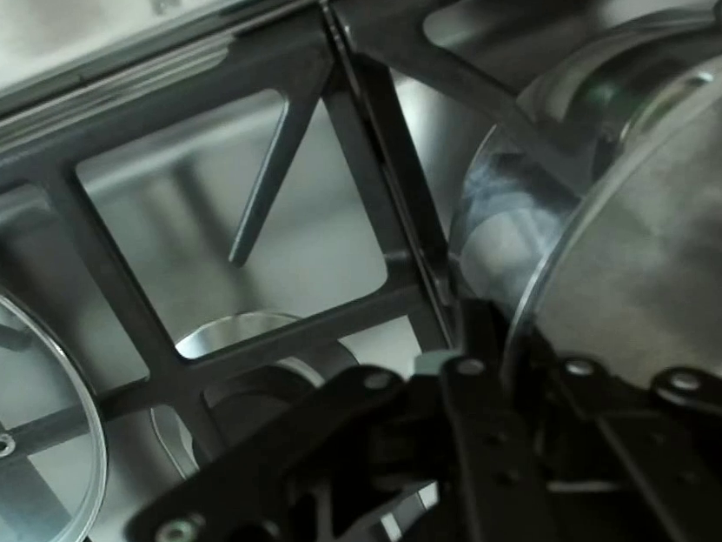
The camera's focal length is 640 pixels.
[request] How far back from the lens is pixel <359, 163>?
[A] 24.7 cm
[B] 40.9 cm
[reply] A
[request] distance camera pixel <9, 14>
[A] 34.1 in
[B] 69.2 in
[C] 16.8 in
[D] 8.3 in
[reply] D
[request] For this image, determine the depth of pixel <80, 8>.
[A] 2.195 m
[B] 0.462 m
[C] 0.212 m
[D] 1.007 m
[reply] C
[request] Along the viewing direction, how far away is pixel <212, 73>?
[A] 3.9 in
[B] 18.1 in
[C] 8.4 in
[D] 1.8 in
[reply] C
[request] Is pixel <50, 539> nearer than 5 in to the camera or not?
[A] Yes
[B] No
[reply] B
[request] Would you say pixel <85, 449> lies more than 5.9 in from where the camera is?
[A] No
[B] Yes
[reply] B
